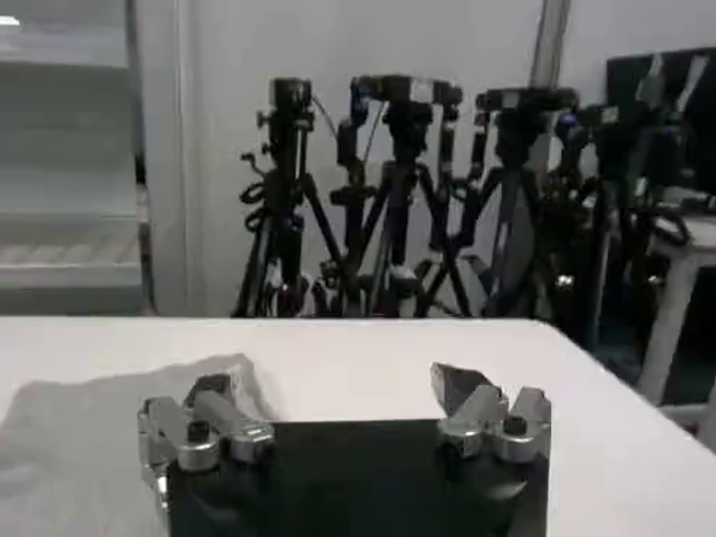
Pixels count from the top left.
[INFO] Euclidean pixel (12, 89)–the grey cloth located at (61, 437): 107.2 cm
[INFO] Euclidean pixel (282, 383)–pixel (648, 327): 118.9 cm
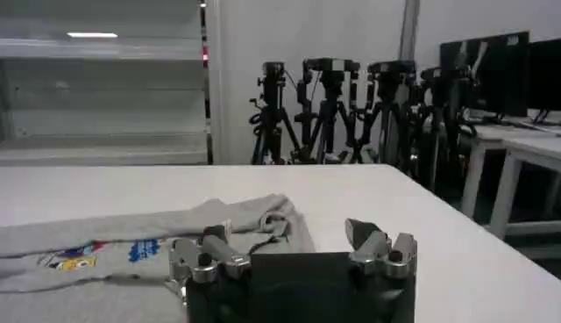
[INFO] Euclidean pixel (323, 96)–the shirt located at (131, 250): 137.5 cm
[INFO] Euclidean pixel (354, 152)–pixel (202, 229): 111.3 cm
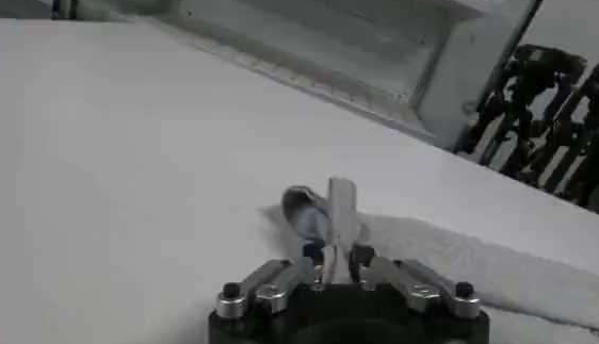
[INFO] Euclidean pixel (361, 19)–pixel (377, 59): 14.7 cm
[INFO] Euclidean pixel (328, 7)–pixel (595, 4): 106.1 cm
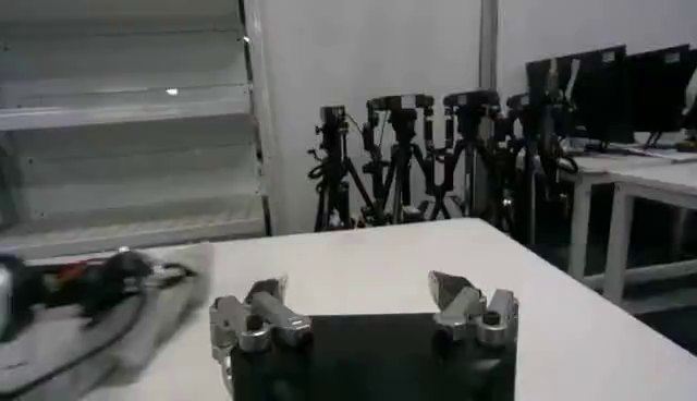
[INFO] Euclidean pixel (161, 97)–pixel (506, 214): 134.6 cm
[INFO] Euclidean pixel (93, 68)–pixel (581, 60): 188.1 cm
